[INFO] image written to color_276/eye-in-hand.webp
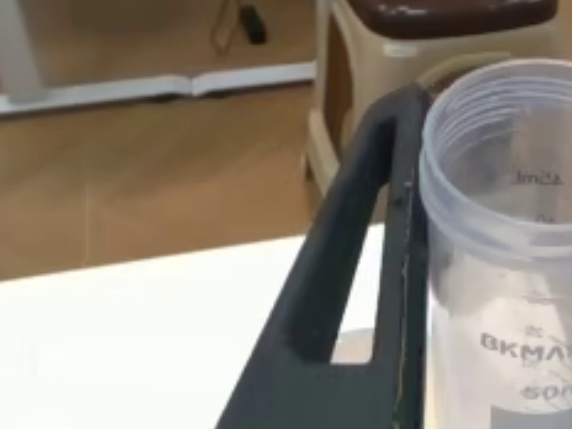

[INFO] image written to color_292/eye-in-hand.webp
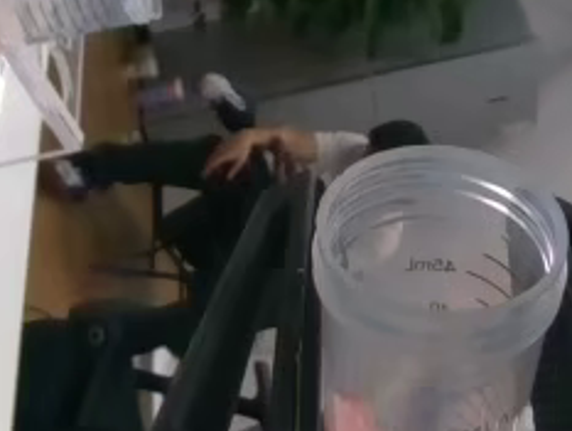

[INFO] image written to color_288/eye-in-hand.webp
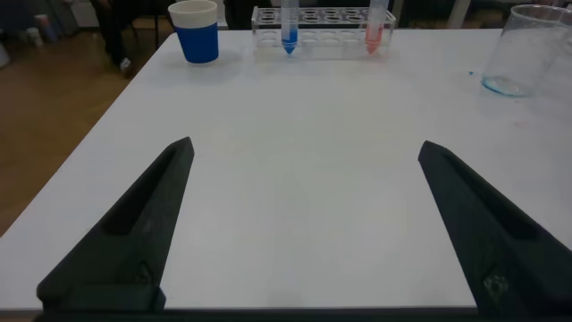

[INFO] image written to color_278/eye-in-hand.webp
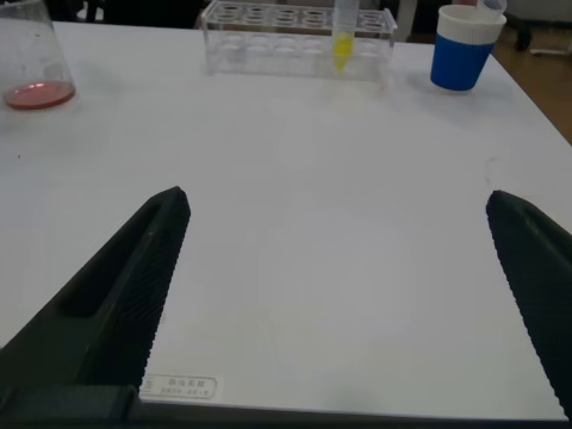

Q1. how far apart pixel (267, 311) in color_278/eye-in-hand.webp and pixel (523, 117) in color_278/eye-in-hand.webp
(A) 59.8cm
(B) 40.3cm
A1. (B) 40.3cm

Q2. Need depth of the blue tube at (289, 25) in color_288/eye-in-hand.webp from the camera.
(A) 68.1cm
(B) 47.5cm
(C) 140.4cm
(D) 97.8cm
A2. (B) 47.5cm

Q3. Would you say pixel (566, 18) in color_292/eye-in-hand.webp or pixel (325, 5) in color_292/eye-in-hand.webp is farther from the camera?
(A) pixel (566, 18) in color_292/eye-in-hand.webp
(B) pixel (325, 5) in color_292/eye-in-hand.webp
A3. (A) pixel (566, 18) in color_292/eye-in-hand.webp

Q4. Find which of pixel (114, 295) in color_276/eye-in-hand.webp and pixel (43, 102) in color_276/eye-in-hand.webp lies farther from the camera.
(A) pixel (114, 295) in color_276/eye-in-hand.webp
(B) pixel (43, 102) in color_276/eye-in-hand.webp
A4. (B) pixel (43, 102) in color_276/eye-in-hand.webp

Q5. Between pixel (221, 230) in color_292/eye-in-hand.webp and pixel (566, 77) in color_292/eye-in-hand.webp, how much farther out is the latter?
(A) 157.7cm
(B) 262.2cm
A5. (A) 157.7cm

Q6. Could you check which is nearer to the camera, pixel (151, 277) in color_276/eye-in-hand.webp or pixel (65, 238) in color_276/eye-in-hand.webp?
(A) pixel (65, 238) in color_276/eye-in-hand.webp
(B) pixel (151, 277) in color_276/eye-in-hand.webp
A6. (B) pixel (151, 277) in color_276/eye-in-hand.webp

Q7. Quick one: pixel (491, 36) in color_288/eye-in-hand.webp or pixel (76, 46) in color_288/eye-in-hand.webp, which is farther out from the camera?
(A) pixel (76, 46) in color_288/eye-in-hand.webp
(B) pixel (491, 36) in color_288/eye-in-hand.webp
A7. (A) pixel (76, 46) in color_288/eye-in-hand.webp

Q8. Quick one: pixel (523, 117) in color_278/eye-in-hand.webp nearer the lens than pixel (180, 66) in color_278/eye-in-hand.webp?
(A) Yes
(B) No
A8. (A) Yes

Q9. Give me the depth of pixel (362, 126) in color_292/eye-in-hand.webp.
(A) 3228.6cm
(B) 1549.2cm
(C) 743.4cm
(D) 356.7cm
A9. (D) 356.7cm

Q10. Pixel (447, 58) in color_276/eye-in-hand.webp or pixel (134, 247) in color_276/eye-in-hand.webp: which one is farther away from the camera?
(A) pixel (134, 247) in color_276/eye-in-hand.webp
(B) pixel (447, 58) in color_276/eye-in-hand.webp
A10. (A) pixel (134, 247) in color_276/eye-in-hand.webp

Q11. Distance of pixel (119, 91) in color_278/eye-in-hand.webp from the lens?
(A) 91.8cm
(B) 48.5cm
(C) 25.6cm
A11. (B) 48.5cm

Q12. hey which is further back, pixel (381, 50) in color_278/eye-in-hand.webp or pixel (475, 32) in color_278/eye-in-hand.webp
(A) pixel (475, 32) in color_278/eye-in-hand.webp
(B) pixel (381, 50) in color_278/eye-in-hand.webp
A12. (B) pixel (381, 50) in color_278/eye-in-hand.webp

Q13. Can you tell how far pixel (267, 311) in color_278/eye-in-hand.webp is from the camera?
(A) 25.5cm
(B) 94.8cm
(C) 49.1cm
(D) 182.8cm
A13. (A) 25.5cm

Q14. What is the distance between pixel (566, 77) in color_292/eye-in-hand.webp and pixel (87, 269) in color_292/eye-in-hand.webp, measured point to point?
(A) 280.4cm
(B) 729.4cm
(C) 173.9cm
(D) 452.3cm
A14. (A) 280.4cm

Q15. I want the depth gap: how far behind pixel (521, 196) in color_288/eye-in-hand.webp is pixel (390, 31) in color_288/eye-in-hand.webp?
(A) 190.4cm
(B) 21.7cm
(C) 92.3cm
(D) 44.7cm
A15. (B) 21.7cm

